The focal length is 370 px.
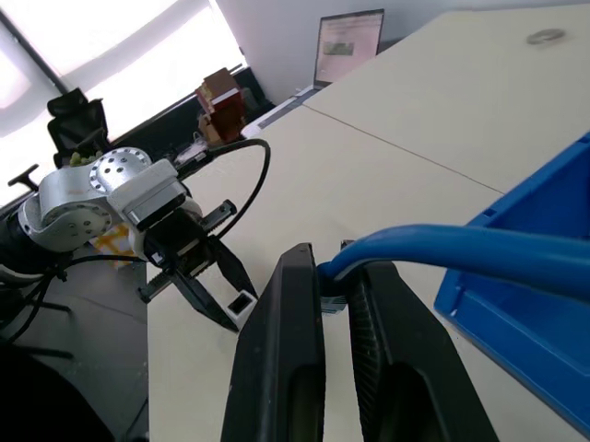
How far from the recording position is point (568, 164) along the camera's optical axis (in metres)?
0.216

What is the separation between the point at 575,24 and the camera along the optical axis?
513mm

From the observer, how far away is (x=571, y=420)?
0.190 meters

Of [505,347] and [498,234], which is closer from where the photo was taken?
[498,234]

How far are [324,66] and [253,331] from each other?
1.192 meters

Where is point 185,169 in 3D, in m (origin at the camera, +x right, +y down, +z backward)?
(-0.077, -0.037, -0.263)

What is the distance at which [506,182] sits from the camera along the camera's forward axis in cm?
35.4

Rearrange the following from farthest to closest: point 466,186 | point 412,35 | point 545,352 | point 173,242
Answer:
point 412,35 > point 466,186 > point 173,242 > point 545,352

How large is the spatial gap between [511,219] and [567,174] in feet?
0.159

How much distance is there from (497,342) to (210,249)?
0.683 ft

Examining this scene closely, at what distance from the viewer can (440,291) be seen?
8.91 inches

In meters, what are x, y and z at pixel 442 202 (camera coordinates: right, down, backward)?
(0.153, -0.020, -0.371)

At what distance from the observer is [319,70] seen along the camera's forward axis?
1.170 meters

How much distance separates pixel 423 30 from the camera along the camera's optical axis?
750mm

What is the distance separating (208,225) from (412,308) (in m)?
0.235

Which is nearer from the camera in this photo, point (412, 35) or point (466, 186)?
point (466, 186)

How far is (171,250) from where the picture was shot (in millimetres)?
271
